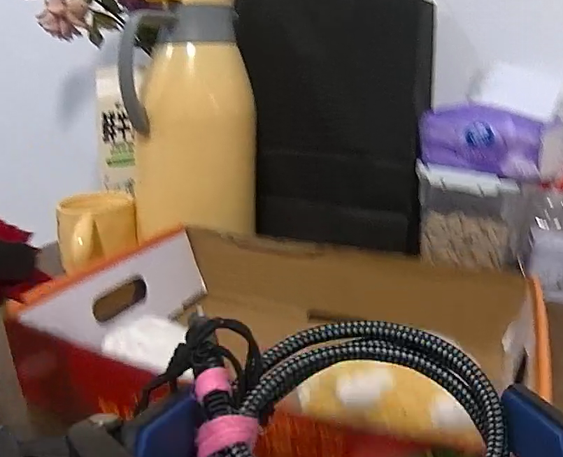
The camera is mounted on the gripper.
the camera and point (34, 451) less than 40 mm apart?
no
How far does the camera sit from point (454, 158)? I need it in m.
Its depth is about 0.529 m.
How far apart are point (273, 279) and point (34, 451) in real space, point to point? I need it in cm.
~40.2 cm
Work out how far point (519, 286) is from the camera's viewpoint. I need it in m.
It's 0.384 m away.
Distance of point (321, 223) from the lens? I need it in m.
Looks like 0.638 m.
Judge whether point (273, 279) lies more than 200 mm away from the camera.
yes
